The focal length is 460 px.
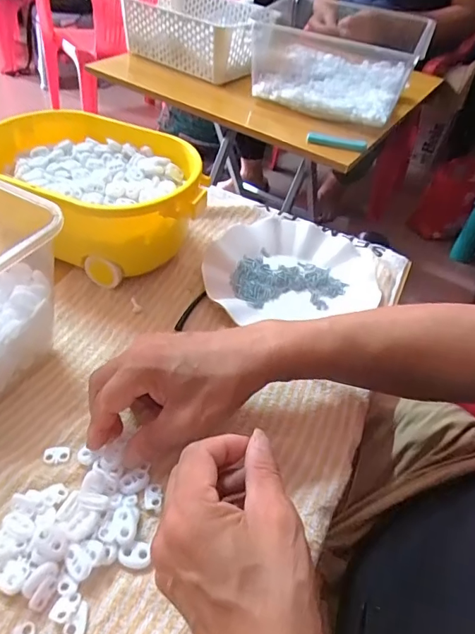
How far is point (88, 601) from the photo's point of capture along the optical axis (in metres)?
0.288

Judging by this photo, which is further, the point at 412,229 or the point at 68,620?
the point at 412,229

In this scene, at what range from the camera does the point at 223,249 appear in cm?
50.6

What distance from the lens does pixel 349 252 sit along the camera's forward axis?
1.738ft

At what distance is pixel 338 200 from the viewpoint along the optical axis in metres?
1.473

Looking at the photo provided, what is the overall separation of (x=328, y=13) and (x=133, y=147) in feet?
3.000

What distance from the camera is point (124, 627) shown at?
0.927ft

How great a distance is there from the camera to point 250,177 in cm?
150.3

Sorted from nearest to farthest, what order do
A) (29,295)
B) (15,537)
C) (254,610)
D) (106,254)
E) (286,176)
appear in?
1. (254,610)
2. (15,537)
3. (29,295)
4. (106,254)
5. (286,176)

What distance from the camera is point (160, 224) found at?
0.423 m

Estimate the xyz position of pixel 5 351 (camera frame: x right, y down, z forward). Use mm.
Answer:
(-170, 25, 331)

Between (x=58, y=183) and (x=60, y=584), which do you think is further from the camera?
(x=58, y=183)

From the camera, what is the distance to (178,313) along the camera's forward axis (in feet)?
1.507

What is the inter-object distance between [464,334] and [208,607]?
0.826 ft

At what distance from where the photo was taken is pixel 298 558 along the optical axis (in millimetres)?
234

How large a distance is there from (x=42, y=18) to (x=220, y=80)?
42.46 inches

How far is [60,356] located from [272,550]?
260mm

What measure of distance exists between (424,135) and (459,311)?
1.747m

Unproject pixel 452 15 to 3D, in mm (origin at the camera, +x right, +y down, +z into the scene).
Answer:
(559, -787, 1160)

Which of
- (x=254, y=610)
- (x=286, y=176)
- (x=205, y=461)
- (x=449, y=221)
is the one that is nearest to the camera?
(x=254, y=610)

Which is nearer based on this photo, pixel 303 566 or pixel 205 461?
pixel 303 566

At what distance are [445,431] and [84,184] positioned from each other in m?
0.431

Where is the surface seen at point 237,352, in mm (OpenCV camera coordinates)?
(0, 24, 322)
